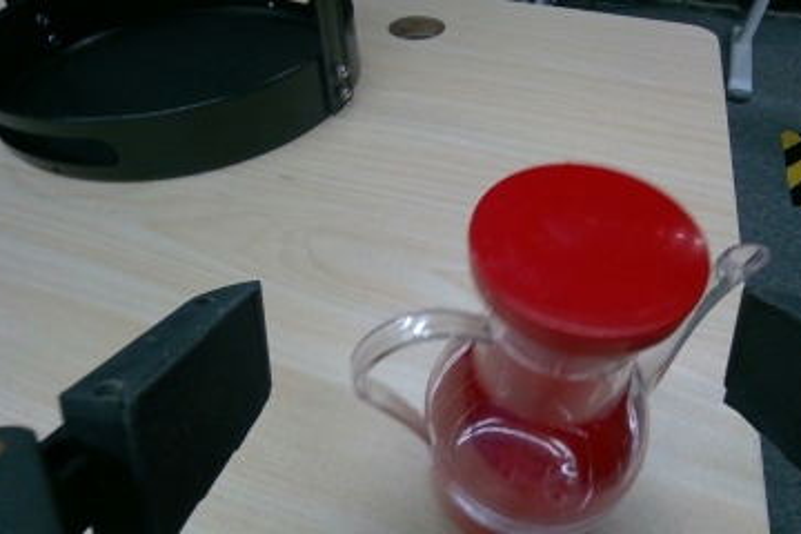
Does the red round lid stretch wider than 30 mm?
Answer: yes
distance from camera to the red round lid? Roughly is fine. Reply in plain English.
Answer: Around 85 mm.
